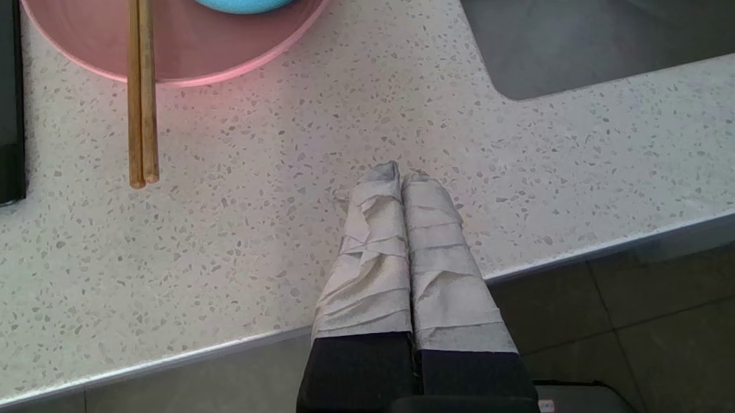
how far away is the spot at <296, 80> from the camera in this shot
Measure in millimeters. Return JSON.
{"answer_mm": 289}
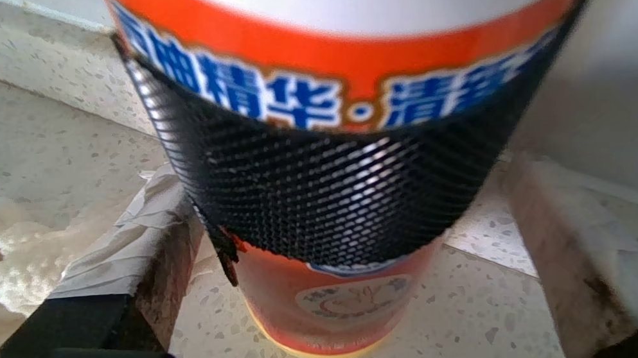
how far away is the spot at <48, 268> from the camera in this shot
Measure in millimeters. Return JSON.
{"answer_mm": 131}
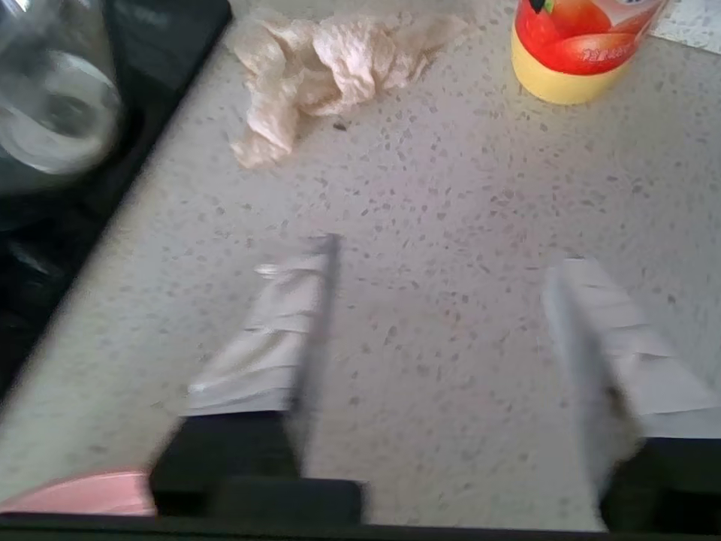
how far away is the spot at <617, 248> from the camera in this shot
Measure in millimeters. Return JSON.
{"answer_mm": 209}
